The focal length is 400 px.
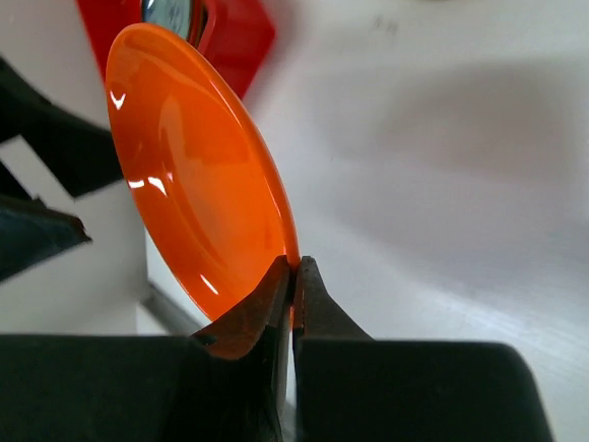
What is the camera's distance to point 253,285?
0.198 m

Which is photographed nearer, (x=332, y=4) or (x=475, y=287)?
(x=475, y=287)

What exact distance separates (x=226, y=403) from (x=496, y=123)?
0.799 feet

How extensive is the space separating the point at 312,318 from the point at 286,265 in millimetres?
43

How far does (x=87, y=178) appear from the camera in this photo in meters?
0.265

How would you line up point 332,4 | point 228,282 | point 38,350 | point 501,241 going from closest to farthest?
1. point 38,350
2. point 228,282
3. point 501,241
4. point 332,4

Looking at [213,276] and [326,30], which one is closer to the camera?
[213,276]

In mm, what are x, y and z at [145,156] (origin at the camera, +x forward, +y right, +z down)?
(226, -83, -36)

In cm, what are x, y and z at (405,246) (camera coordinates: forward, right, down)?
(30.2, 8.5, 1.9)

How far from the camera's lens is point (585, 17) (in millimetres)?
195

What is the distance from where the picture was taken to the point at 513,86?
0.227 metres

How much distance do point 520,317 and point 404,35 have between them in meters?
0.207

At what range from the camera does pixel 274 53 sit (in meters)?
0.398

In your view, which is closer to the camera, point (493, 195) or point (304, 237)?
point (493, 195)

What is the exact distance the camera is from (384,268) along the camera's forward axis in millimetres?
321

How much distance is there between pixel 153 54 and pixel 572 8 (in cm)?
21.1

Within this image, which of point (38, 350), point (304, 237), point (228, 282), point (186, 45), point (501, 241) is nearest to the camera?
point (38, 350)

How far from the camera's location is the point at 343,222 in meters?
0.351

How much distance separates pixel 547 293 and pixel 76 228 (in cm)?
25.2

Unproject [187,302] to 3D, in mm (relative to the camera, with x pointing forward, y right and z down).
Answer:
(655, -173, 132)

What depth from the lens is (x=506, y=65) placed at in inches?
8.98

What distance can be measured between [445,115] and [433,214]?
6.9 cm

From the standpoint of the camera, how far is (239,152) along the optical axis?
0.562 ft
